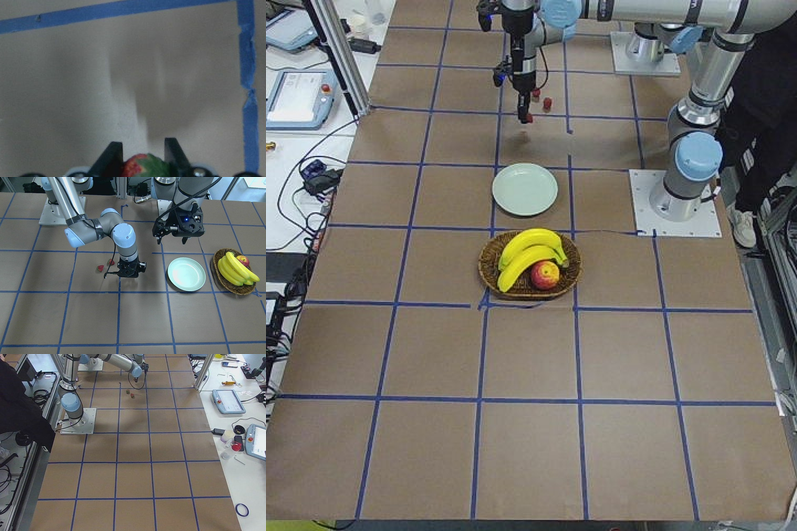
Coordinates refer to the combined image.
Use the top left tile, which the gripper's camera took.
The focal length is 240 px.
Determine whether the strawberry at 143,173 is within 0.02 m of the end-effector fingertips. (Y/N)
N
